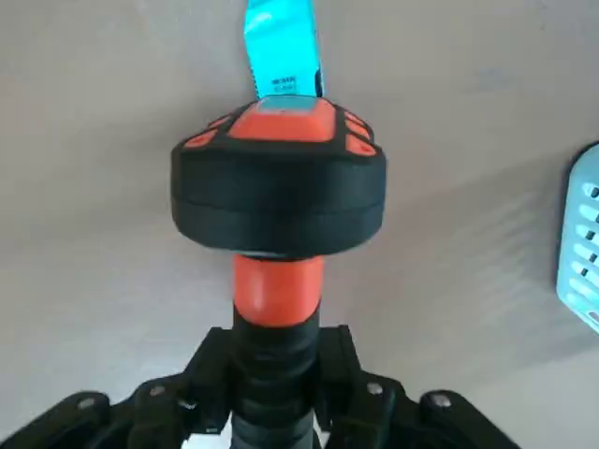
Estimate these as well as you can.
- please estimate depth for the packet @ (282, 48)
(a) 4.2 centimetres
(b) 18.0 centimetres
(c) 2.0 centimetres
(d) 8.7 centimetres
- b
- What is the depth value of point (101, 31)?
(a) 10.2 centimetres
(b) 19.8 centimetres
- b
- What distance separates the packet @ (282, 48) from point (101, 31)?
(a) 10.4 centimetres
(b) 19.1 centimetres
(c) 5.7 centimetres
(d) 3.1 centimetres
- a
- is point (199, 383) further away than 4 centimetres from cam
(a) Yes
(b) No
- a
